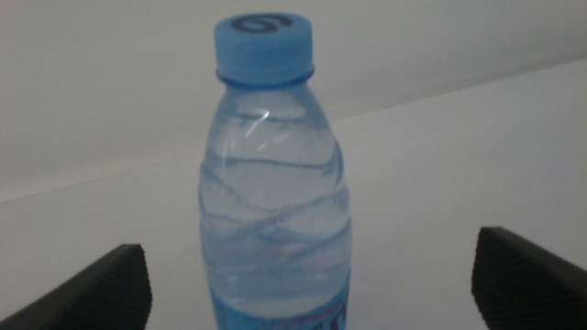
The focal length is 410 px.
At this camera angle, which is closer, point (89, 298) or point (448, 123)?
point (89, 298)

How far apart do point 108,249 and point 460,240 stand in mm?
237

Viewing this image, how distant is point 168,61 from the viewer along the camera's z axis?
0.370 m

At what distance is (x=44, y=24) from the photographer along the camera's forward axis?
31.7cm

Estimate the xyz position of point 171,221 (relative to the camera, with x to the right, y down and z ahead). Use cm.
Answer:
(-9.4, 4.0, 30.8)

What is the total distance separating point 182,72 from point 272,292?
226mm

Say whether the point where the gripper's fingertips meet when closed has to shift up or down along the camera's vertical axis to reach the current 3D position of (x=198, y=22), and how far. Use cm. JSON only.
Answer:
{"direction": "up", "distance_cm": 15.5}

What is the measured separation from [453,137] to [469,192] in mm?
78

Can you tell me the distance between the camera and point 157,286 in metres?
0.257

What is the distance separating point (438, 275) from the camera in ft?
0.832

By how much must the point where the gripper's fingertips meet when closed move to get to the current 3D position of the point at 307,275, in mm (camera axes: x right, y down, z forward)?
(2, 39, 142)

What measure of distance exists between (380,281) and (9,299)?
0.226 metres

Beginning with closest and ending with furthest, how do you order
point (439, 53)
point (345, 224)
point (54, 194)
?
point (345, 224)
point (54, 194)
point (439, 53)

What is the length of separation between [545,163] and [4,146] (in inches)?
17.46

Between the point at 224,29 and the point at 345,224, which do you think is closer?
the point at 345,224

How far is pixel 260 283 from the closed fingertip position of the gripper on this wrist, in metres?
0.147

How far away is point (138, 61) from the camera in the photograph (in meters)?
0.360

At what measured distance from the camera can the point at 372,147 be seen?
37.4 centimetres

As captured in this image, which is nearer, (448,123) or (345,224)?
(345,224)

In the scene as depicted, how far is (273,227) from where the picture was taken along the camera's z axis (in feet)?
0.979

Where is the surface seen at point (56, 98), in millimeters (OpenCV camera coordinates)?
(-202, -57, 349)

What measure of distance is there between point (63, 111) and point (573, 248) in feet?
1.307

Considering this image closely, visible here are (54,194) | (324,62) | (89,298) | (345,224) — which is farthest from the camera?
(324,62)

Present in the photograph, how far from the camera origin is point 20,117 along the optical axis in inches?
13.51

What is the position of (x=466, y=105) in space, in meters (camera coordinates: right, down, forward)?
(0.170, -0.062, 0.420)

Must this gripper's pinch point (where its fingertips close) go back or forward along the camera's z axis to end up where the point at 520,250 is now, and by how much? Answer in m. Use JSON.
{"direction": "back", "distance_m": 0.021}

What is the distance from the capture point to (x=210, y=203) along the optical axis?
0.325 meters
